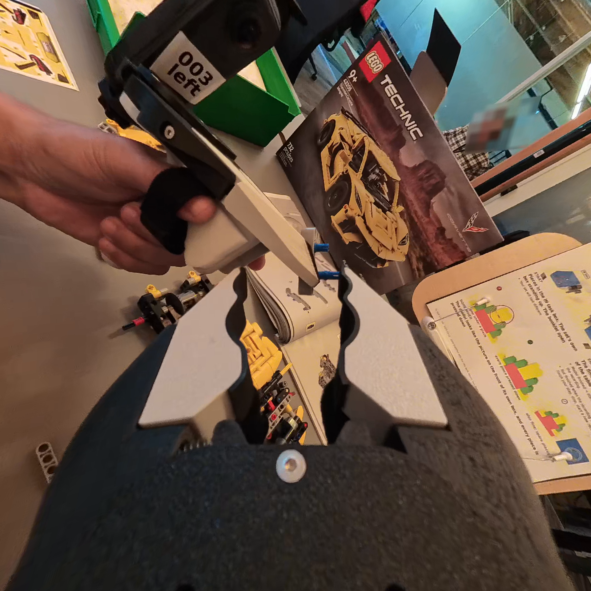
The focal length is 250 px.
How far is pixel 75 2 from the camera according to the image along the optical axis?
0.348 meters

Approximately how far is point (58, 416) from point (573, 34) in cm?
498.6

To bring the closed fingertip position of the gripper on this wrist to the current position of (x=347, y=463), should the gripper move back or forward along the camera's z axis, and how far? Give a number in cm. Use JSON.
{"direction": "back", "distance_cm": 10.2}

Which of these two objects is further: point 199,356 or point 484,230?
point 484,230

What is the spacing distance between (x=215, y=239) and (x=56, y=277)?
184 millimetres

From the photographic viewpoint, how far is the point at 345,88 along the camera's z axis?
0.438 m

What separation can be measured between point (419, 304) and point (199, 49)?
0.415m

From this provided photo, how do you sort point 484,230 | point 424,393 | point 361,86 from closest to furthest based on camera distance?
point 424,393 → point 484,230 → point 361,86

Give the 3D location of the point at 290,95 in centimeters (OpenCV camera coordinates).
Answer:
(-0.9, -38.8, 48.2)

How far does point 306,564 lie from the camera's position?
38 millimetres

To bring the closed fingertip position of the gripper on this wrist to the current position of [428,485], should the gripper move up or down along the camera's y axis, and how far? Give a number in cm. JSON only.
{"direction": "down", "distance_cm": 5.1}

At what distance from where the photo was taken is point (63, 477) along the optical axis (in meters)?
0.052

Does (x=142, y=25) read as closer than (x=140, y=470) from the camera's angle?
No

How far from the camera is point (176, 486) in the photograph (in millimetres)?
47

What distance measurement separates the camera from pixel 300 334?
0.348 m

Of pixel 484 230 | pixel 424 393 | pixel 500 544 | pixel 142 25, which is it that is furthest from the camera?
pixel 484 230

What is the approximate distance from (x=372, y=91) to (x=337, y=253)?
279mm

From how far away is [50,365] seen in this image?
0.194 meters

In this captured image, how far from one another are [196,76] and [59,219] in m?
0.130

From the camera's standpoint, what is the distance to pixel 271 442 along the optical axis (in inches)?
10.83

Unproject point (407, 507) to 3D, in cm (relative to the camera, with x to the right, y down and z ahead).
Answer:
(2.0, 3.8, 4.4)

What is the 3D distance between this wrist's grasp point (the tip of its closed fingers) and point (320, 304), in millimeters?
240

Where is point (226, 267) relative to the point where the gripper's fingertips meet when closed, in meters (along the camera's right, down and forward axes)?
(-0.047, -0.005, 0.021)

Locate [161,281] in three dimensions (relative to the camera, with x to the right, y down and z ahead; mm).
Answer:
(-150, -16, 277)

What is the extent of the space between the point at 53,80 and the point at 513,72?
449.8cm

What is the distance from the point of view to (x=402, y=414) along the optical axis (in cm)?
6.3
